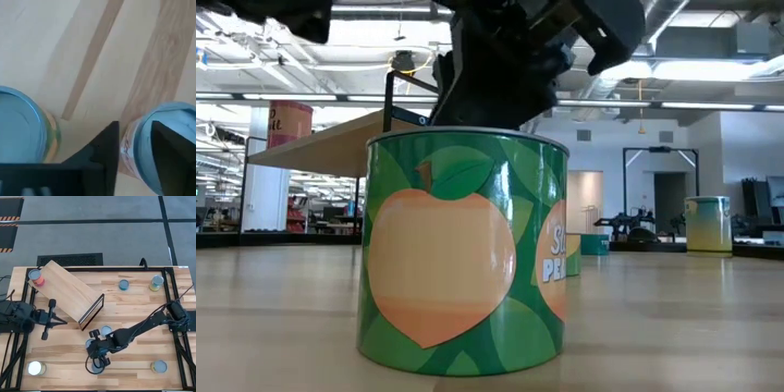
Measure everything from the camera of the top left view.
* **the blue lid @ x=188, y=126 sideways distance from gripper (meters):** right: 0.035
